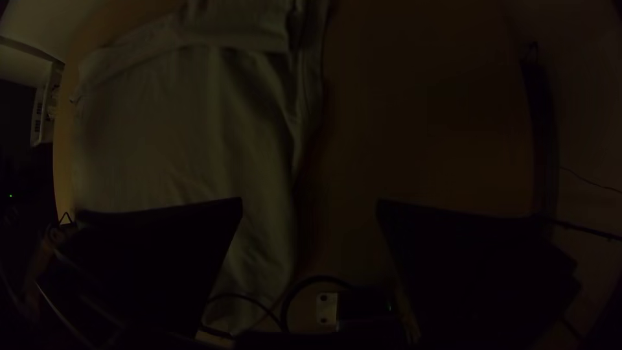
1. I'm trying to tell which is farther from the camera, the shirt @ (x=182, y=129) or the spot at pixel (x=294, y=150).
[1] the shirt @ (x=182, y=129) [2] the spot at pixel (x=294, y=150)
[1]
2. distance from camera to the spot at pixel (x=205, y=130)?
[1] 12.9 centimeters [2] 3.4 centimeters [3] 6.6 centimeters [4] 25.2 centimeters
[4]
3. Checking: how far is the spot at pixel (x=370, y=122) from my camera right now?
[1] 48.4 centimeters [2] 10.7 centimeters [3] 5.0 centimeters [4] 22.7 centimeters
[4]
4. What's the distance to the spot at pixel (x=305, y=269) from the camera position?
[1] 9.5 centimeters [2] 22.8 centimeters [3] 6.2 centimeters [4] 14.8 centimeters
[2]
